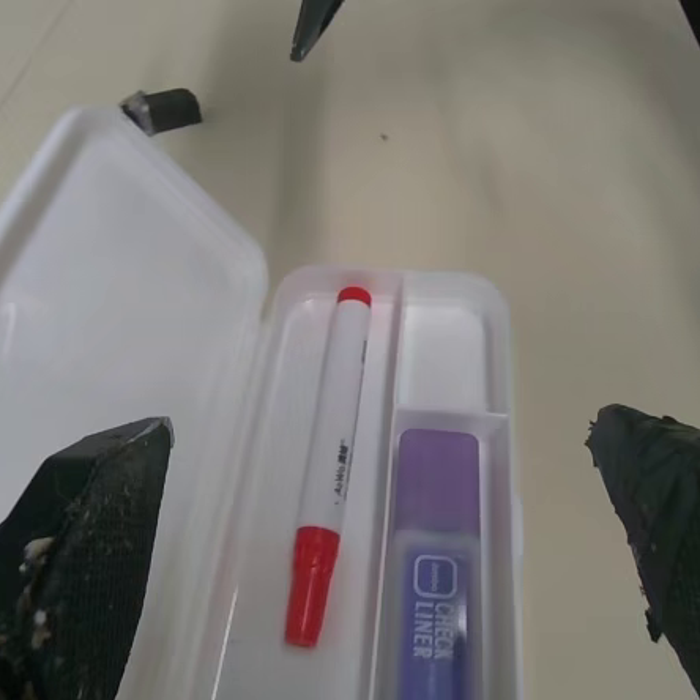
The red marker or the purple highlighter, farther from camera?
=> The red marker
Work out how far the purple highlighter is from the red marker. A rough figure will do.
=> Approximately 5 cm
For a 3 cm opening, is the red marker narrow enough? (Y/N)
=> Y
